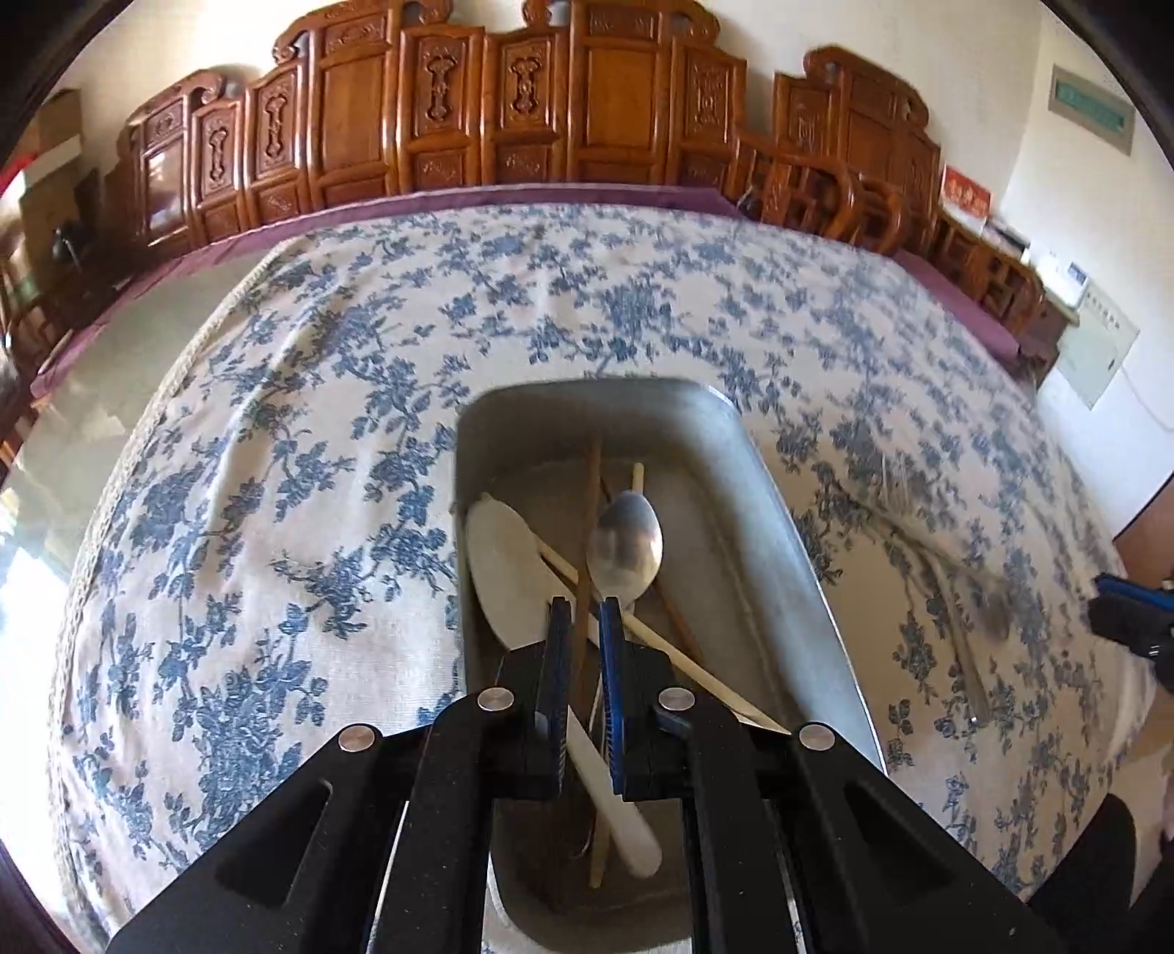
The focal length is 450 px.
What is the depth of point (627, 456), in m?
0.232
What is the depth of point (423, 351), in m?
0.288
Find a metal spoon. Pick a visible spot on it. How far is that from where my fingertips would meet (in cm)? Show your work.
Where the fingertips would meet: at (585, 616), depth ≈ 13.1 cm
Metal spoon: at (628, 547), depth ≈ 17.6 cm
Forward = object depth - fingertip depth = 17.6 - 13.1 = 4.5 cm
Right of the fingertips ≈ 1.7 cm
Down from the fingertips ≈ -1.6 cm
Distance = sqrt(forward^2 + right^2 + down^2) = sqrt(4.5^2 + 1.7^2 + (-1.6)^2) = 5.1 cm
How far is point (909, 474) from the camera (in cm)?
25.7
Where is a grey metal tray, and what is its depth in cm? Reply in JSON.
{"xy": [778, 514], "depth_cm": 16.2}
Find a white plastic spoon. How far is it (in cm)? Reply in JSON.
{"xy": [507, 566], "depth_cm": 17.1}
